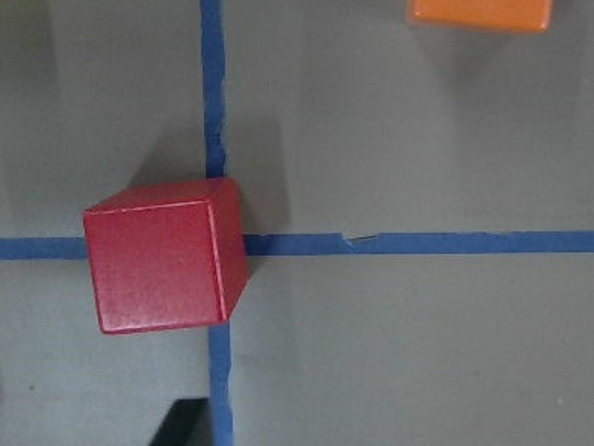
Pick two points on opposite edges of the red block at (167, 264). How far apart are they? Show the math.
Physical size ≈ 5.9 cm
Opposite edges: (158, 184), (174, 327)
Size in the image = sqrt((174 - 158)^2 + (327 - 184)^2) = 144 px
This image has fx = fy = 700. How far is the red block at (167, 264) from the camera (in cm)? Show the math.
Depth = focal length * physical size / size in the image = 700 * 5.9 / 144 = 28.7 cm
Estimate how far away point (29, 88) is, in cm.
30.2
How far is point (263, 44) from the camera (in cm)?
30.1
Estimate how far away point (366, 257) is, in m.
0.314
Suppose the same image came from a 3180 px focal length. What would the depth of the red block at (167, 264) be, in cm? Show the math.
Depth = focal length * physical size / size in the image = 3180 * 5.9 / 144 = 130.3 cm
